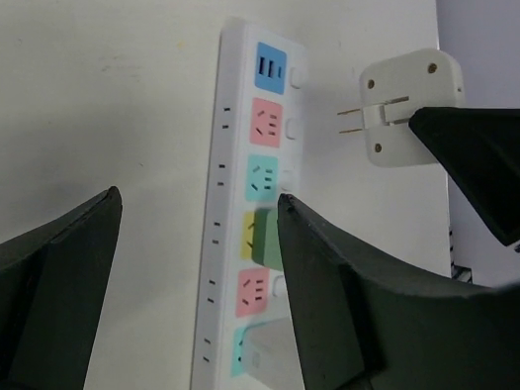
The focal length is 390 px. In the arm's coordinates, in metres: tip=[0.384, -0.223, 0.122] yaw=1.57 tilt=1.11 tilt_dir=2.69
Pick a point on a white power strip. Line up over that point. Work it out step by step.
White power strip: pixel (257, 125)
Spot straight below the gripper: (84, 191)
Gap right in the picture ≈ 0.115 m
Gap up in the picture ≈ 0.047 m
Picture right, in the arm's axes = (cos(yaw), sin(yaw)) = (cos(1.57), sin(1.57)) = (0.001, 1.000)
Picture up, in the arm's axes = (-sin(yaw), cos(yaw)) = (-1.000, 0.001)
Move = gap right × picture right + gap up × picture up = 0.115 × (0.001, 1.000) + 0.047 × (-1.000, 0.001) = (-0.047, 0.115) m
New position = tip + move = (0.384, -0.223) + (-0.047, 0.115) = (0.337, -0.108) m
Length of the move = √((-0.047)² + 0.115²) = 0.124 m
Lined up before moving (within 0.02 m)? 0.124 ≥ 0.02, so no
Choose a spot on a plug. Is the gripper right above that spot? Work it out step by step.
Plug: pixel (404, 83)
Spot straight below the gripper: (84, 191)
Gap right in the picture ≈ 0.130 m
Gap up in the picture ≈ 0.063 m
Picture right, in the arm's axes = (cos(yaw), sin(yaw)) = (cos(1.57), sin(1.57)) = (0.001, 1.000)
Picture up, in the arm's axes = (-sin(yaw), cos(yaw)) = (-1.000, 0.001)
Move = gap right × picture right + gap up × picture up = 0.130 × (0.001, 1.000) + 0.063 × (-1.000, 0.001) = (-0.063, 0.130) m
New position = tip + move = (0.384, -0.223) + (-0.063, 0.130) = (0.321, -0.093) m
Length of the move = √((-0.063)² + 0.130²) = 0.144 m
Lined up (within 0.02 m)? 0.144 ≥ 0.02, so no
